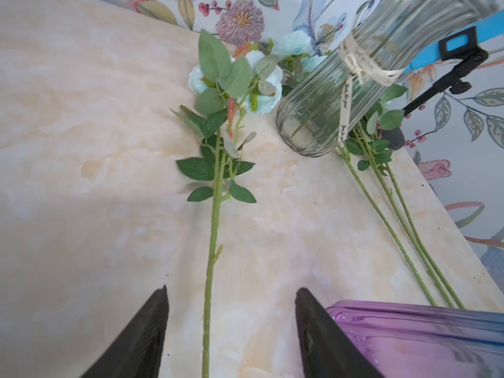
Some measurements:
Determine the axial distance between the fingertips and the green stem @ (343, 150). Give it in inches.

about 11.0 in

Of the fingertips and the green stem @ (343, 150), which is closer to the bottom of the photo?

the fingertips

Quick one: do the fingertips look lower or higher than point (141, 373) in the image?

higher

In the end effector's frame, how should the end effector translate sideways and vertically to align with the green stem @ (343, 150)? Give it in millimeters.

right 183 mm; down 39 mm

